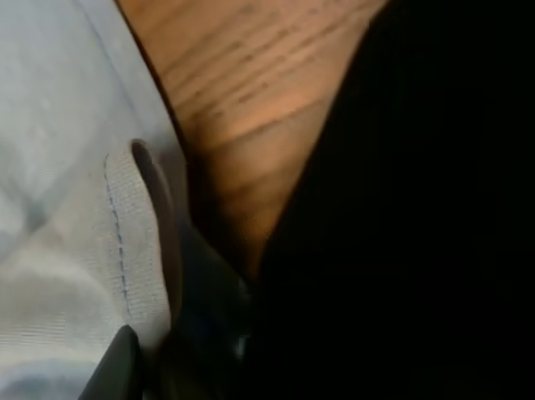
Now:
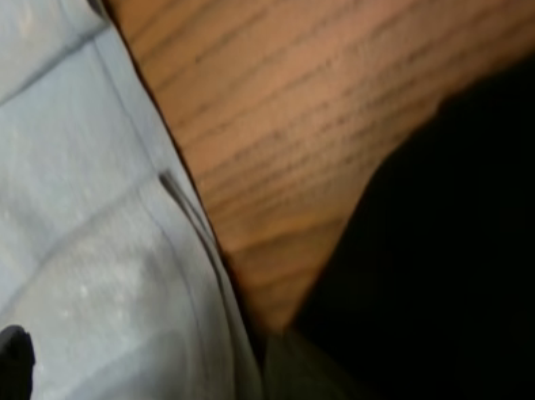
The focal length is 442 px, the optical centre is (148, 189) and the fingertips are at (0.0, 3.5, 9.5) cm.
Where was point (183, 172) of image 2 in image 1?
[146, 70]
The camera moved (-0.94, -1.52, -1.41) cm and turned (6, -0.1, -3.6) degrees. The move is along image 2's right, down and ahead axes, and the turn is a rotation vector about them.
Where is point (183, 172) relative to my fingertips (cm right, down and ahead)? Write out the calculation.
Same point in image 1: (146, 70)
Lens distortion: small
With the camera's turn undone = (146, 70) rotated by (-6, 0.1, 3.6) degrees = (153, 119)
Disparity in y = 119 - 172 = -53 px
Pixels from centre = 119 - 189 = -70 px
Depth = (focal length × move down - pixels from centre × move ahead) / disparity = (442 × (-1.52) - (-70) × (-1.41)) / (-53) = (-671.84 - 98.7) / (-53) = -770.54 / (-53) = 14.5 cm
Right of the camera = (x - centre x) × depth / focal length = (183 - 148) × 14.5 / 442 = 1.1 cm
Down from the camera = (y - centre y) × depth / focal length = (172 - 189) × 14.5 / 442 = -0.6 cm
From the fingertips = (right, down, depth) - fingertips = (1.1, -0.6, 14.5) - (0.0, 3.5, 9.5) = (1.1, -4.1, 5.0) cm
Would closing now pinch that exact spot? no
